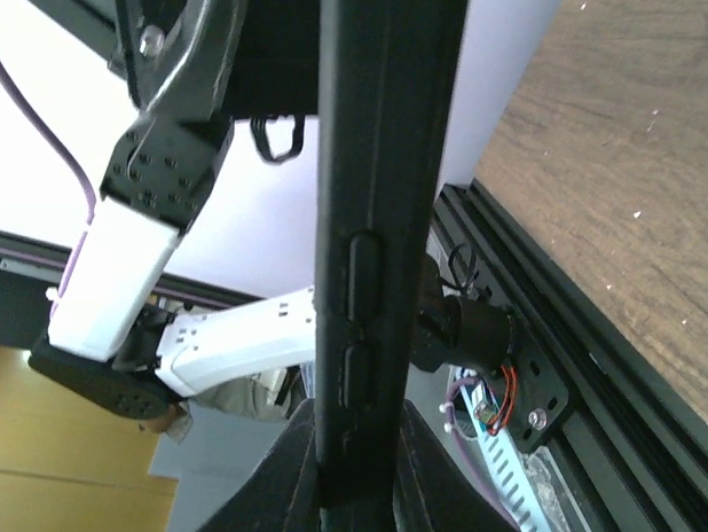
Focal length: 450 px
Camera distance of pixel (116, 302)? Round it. 34 cm.
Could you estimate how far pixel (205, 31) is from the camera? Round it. 10 cm.
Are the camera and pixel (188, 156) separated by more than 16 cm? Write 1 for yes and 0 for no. 1
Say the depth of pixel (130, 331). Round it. 41 cm.
